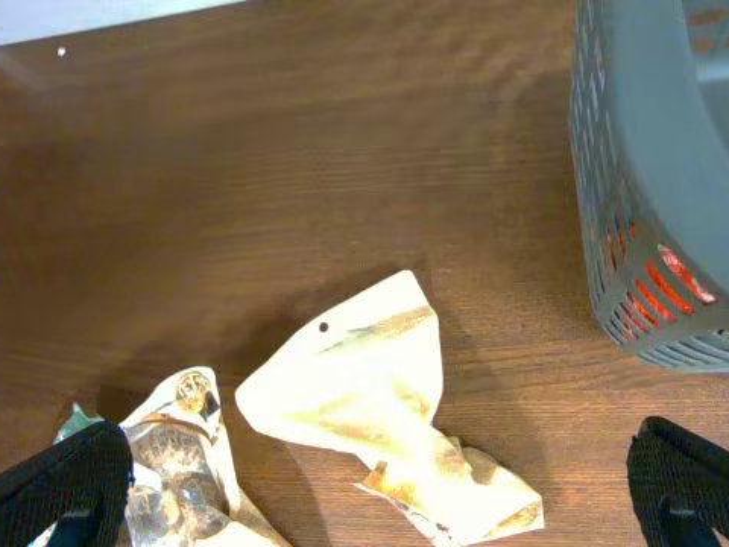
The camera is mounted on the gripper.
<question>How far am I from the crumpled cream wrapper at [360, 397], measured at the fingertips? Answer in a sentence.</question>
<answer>Distance from the claw tips to the crumpled cream wrapper at [360, 397] is estimated at 9.7 in.</answer>
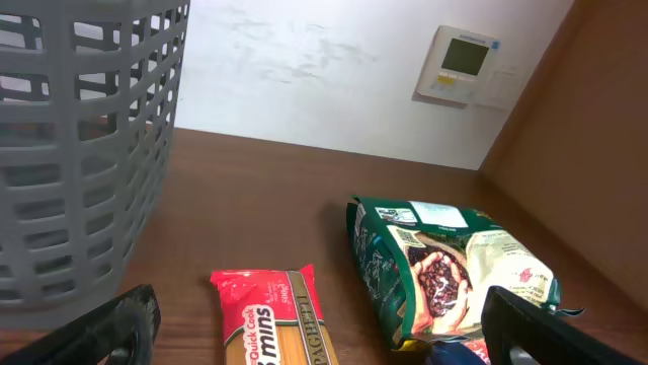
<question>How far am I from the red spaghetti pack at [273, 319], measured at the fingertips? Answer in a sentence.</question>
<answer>Distance from the claw tips to the red spaghetti pack at [273, 319] is estimated at 6.7 in.</answer>
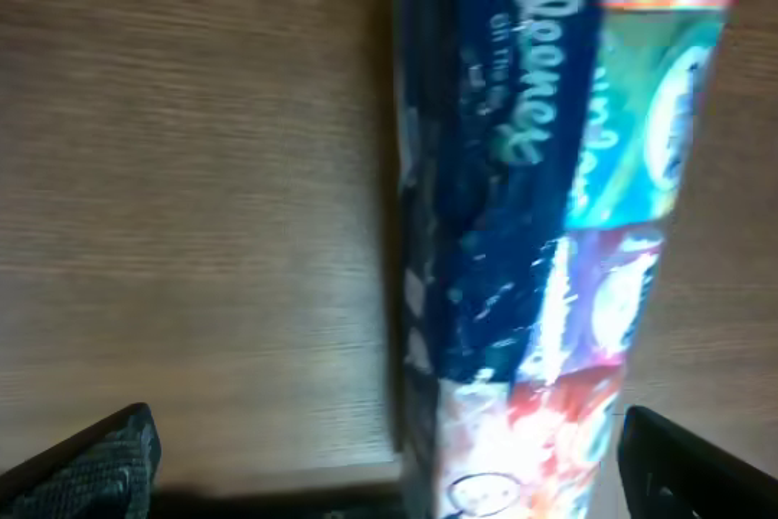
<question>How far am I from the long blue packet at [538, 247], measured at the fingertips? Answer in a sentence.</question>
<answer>Distance from the claw tips to the long blue packet at [538, 247] is estimated at 2.5 in.</answer>
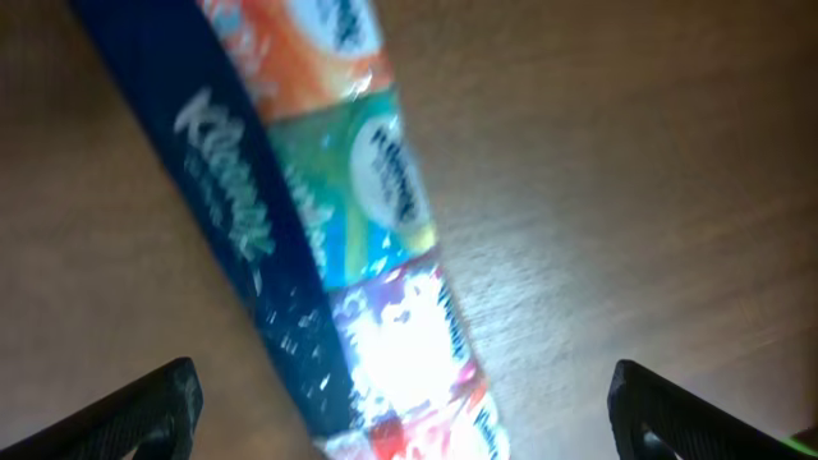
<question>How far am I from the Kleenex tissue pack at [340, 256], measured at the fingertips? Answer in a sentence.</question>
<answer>Distance from the claw tips to the Kleenex tissue pack at [340, 256] is estimated at 1.7 in.</answer>
